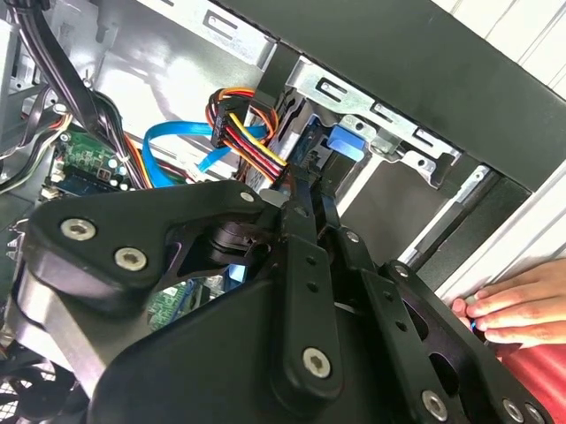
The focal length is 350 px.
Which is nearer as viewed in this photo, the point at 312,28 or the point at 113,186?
the point at 312,28

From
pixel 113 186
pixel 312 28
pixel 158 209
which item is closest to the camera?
pixel 158 209

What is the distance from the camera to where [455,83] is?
132mm

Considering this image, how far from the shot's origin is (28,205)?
0.332 meters

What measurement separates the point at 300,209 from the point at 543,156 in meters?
0.110

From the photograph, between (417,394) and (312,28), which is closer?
(417,394)

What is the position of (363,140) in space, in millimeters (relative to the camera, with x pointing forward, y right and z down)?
(159, 37, -31)

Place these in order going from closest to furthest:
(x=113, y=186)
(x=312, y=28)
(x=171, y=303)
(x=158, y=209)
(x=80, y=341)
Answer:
(x=80, y=341), (x=158, y=209), (x=312, y=28), (x=113, y=186), (x=171, y=303)

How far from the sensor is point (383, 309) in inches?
3.52

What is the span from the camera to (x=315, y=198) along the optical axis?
153mm

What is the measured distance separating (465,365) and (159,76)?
11.47 inches

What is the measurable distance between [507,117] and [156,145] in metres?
0.265

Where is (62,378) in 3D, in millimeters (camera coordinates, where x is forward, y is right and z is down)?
(342, -217, 167)

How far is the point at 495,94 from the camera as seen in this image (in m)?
0.134

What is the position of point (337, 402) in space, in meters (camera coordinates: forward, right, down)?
(0.068, 0.011, 0.038)

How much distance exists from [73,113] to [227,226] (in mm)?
140

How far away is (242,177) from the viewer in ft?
0.836

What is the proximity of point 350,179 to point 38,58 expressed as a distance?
0.525ft

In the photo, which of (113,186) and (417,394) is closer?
(417,394)

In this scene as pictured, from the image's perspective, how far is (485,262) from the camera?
1.336ft

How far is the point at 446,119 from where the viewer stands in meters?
0.139

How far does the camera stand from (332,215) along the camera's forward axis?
5.84 inches

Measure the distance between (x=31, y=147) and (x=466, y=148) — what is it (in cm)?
34.0
